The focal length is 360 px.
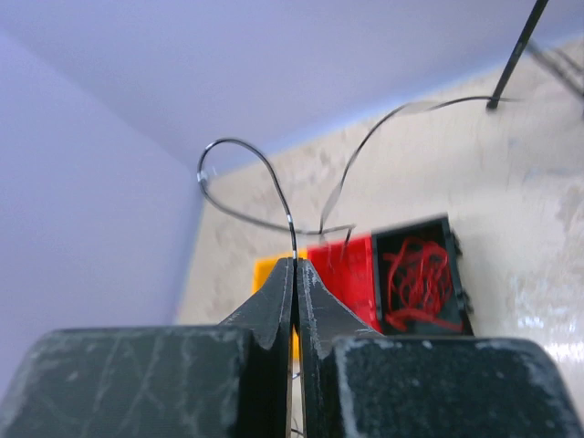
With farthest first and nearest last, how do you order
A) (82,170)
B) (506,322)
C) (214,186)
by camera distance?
(214,186) → (82,170) → (506,322)

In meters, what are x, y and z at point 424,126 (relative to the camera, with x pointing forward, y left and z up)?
(0.708, -0.249, 0.194)

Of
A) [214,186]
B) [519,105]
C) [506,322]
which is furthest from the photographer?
[214,186]

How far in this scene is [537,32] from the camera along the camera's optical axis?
636 millimetres

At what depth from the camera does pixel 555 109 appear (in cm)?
57.4

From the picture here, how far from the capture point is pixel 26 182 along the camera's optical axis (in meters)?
0.721

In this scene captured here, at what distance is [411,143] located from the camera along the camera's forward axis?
0.708 m

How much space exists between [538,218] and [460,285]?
173 millimetres

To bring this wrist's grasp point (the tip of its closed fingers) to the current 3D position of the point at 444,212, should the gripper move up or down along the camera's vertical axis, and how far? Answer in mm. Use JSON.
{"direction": "up", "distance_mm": 39}

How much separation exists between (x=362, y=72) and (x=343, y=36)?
9.1 centimetres

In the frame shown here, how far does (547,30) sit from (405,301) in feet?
1.797

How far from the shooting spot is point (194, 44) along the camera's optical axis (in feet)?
2.388

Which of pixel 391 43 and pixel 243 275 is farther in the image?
pixel 243 275

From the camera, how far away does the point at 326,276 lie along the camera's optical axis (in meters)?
0.650

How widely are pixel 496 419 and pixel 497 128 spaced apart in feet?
2.286

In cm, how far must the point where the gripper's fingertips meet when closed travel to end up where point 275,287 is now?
4.2

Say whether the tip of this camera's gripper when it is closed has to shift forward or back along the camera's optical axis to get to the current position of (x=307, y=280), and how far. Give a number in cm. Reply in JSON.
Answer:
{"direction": "back", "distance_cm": 3.4}

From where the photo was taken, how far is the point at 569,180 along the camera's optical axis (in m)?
0.516

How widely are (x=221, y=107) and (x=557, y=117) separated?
27.03 inches

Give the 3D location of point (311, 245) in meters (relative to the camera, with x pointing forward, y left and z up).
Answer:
(0.739, -0.026, -0.042)

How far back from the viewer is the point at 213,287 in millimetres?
851

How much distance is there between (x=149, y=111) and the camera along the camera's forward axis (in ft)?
2.983

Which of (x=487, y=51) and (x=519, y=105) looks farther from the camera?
(x=487, y=51)

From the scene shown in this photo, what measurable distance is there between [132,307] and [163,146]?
452 mm

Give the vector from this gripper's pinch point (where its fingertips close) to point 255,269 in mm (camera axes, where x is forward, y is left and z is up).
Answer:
(538, 81, -68)

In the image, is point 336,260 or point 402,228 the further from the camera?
point 336,260

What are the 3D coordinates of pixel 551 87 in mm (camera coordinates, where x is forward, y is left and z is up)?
(593, -422, 230)
